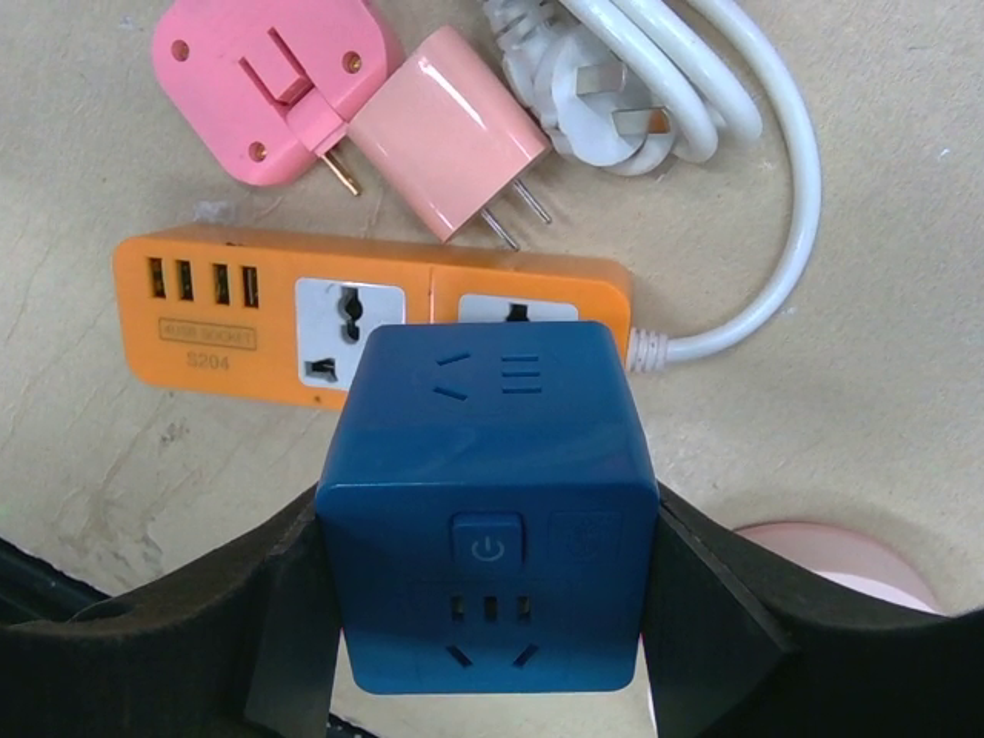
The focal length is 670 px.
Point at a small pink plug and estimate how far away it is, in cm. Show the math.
Position in the image: (446, 134)
Edge pixels: (407, 201), (517, 105)
Apparent size = √((517 - 407)² + (201 - 105)²) = 146 px
Real size ≈ 4.0 cm
Distance = focal length · real size / apparent size = 670 · 4.0 / 146 = 18.4 cm
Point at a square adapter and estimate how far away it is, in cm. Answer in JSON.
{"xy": [491, 498], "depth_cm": 11.0}
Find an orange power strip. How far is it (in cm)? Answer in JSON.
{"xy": [251, 306], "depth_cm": 20.2}
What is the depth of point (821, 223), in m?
0.195
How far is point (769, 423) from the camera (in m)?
0.216
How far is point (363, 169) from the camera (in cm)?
21.3
